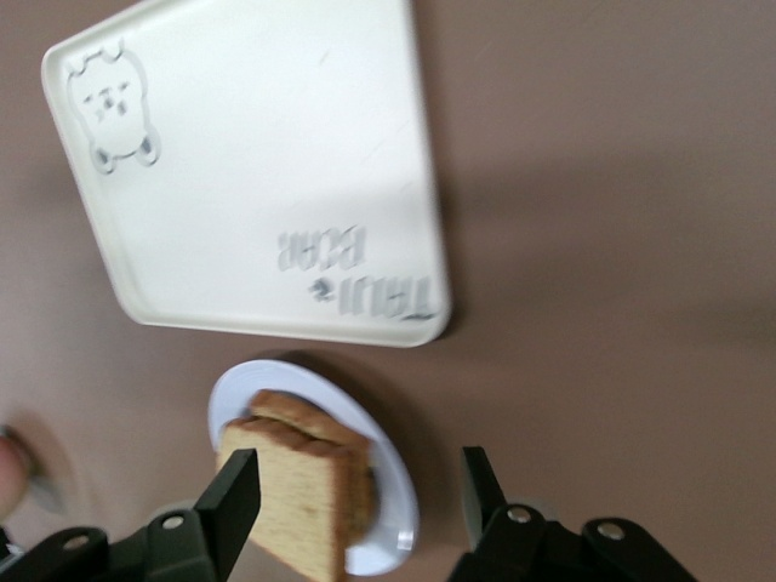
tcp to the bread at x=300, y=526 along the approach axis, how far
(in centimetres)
about 18.9 centimetres
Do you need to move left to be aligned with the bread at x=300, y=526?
yep
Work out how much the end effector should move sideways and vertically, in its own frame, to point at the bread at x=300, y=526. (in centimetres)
left by 5.9 centimetres, down by 14.7 centimetres
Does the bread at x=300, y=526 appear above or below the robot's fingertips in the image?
below
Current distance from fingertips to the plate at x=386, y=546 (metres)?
about 0.271 metres
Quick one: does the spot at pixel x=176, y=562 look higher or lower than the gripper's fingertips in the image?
lower
